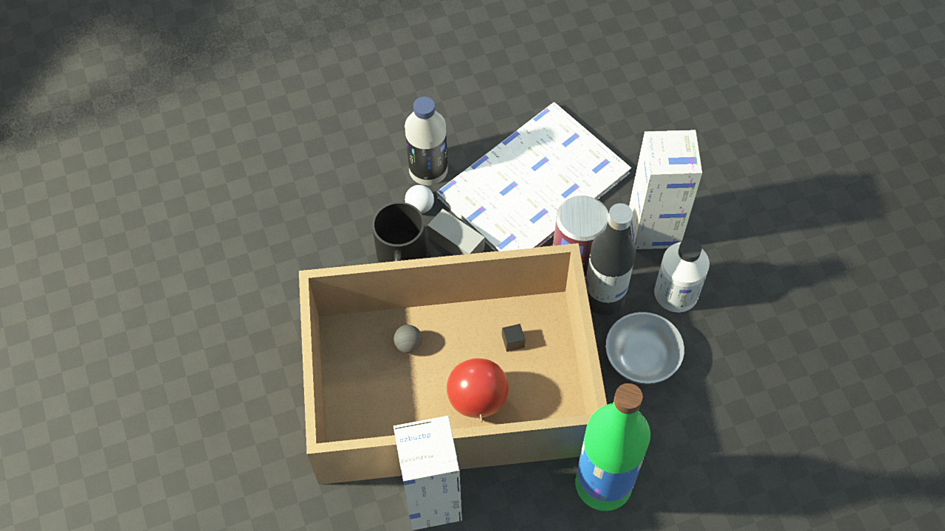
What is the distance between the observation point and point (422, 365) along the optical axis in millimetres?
1649

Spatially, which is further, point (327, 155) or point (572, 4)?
point (572, 4)

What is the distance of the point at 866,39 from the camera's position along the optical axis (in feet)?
6.321

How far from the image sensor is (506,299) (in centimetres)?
169.8

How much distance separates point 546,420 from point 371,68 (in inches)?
27.96

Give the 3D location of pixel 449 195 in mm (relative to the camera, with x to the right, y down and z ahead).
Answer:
(-34, -104, 1769)

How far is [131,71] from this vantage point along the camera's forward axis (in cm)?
190.4

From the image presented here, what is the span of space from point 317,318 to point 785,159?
754 millimetres

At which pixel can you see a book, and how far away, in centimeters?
(531,181), 178.1 centimeters

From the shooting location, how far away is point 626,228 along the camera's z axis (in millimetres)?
1507

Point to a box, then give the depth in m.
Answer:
(664, 188), 1.594 m

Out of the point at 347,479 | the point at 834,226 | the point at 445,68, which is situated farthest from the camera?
the point at 445,68

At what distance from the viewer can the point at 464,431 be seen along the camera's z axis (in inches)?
58.16

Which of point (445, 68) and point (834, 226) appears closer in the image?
point (834, 226)

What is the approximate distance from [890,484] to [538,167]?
671 mm

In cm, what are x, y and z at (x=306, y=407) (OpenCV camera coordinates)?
(-21.0, 18.0, 149.4)

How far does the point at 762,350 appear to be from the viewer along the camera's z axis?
1660 mm

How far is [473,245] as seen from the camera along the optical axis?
1703mm

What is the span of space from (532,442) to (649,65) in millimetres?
704
